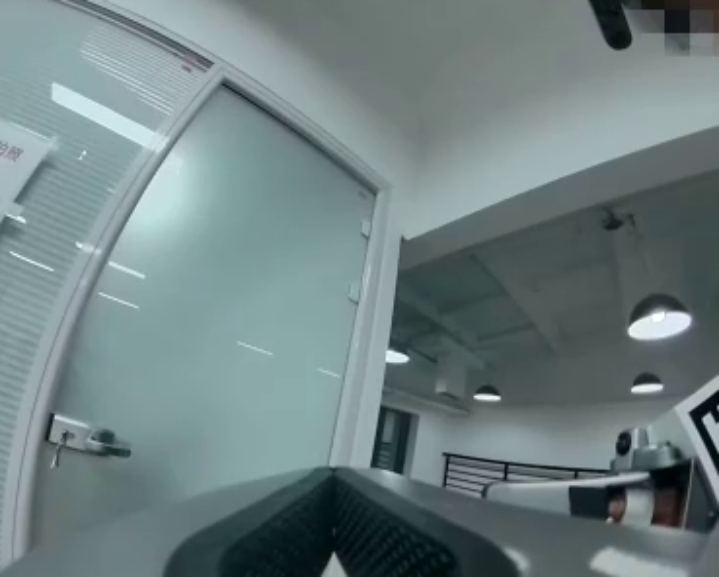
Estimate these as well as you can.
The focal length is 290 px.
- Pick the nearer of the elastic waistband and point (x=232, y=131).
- This photo doesn't show any elastic waistband.
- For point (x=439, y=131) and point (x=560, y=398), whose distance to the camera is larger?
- point (x=560, y=398)
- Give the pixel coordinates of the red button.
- This photo doesn't show any red button.
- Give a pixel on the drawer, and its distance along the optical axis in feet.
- No drawer in view, so I can't say.
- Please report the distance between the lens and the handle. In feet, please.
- 1.5 feet
